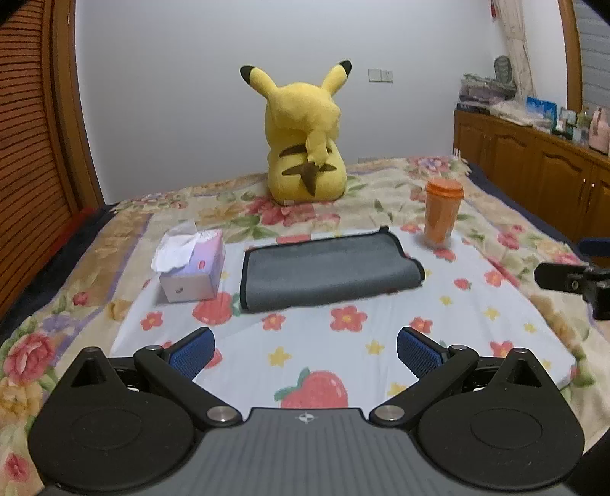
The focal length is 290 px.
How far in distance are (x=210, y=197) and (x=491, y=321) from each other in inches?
36.38

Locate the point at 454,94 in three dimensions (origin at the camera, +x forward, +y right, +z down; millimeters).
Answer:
(1610, 1074, -1251)

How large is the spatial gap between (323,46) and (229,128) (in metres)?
0.797

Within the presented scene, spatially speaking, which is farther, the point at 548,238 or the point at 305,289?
the point at 548,238

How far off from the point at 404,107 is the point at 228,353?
1929 millimetres

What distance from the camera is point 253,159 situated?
68.15 inches

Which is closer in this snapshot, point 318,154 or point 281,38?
point 318,154

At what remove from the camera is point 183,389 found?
6.8 centimetres

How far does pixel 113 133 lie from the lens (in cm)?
141.6

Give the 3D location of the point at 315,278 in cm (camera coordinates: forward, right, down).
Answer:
(47.4, 1.2, 2.3)

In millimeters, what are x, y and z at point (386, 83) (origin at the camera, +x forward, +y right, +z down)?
(1559, 515, -1199)

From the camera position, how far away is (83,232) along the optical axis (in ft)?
2.202

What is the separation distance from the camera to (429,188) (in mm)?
514

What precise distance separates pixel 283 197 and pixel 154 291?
1.546 feet

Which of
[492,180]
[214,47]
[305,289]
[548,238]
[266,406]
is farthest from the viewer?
[492,180]

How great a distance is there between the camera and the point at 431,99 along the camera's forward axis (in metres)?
1.634

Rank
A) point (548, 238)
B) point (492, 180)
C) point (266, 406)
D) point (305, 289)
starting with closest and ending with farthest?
point (266, 406) < point (305, 289) < point (548, 238) < point (492, 180)

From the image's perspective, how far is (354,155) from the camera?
1.829m

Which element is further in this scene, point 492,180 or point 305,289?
point 492,180

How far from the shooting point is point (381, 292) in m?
0.455

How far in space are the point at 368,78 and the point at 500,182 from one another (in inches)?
42.39

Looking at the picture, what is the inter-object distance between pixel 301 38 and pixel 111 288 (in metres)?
1.697

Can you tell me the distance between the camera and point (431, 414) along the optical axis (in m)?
0.056
